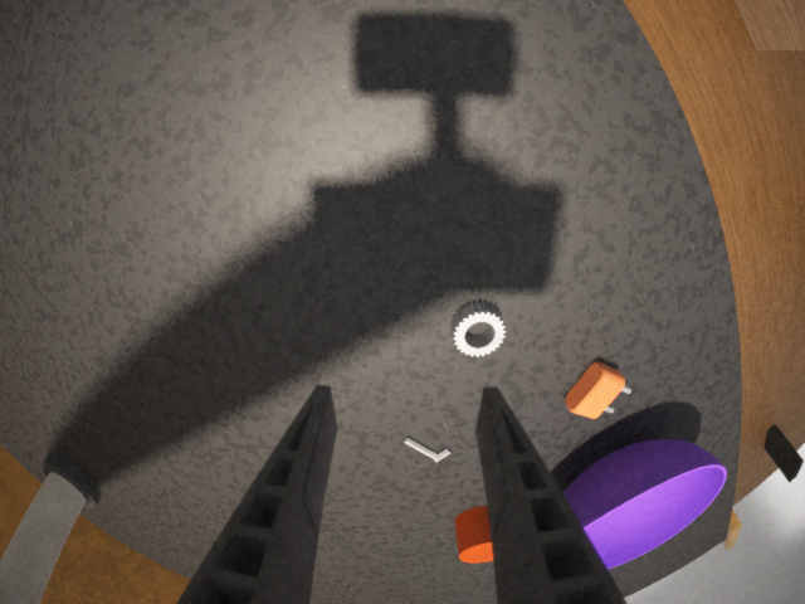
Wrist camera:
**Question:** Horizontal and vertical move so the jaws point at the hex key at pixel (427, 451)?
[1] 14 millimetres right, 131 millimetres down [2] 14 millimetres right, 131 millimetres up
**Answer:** [1] 14 millimetres right, 131 millimetres down

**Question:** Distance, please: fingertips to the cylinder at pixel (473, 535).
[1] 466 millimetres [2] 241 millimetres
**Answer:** [2] 241 millimetres

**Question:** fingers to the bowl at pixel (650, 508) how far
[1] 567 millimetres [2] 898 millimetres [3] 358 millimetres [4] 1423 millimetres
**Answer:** [3] 358 millimetres

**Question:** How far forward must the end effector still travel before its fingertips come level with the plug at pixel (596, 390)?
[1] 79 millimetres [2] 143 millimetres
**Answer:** [1] 79 millimetres

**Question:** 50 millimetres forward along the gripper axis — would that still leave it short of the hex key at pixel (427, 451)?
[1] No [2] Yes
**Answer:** [2] Yes

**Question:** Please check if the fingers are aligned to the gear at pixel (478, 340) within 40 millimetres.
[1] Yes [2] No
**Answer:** [2] No

